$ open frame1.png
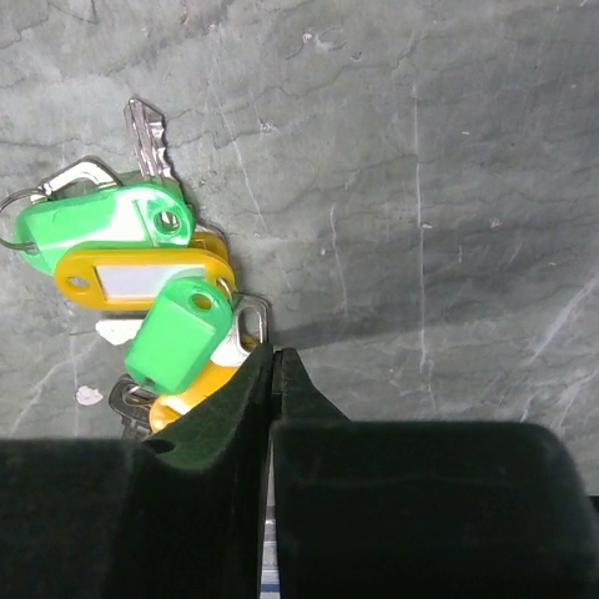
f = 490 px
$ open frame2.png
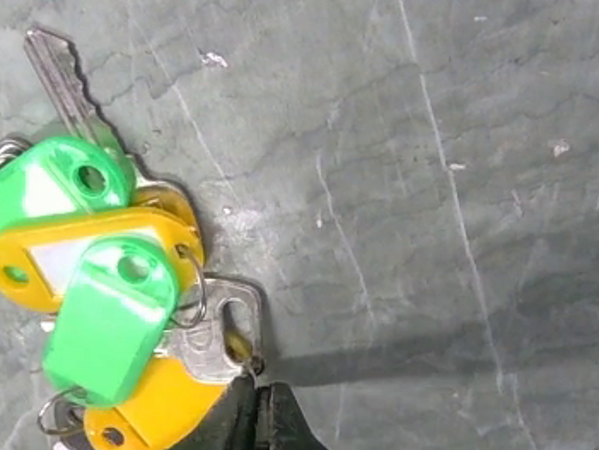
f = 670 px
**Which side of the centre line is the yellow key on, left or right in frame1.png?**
left

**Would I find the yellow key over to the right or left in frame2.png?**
left

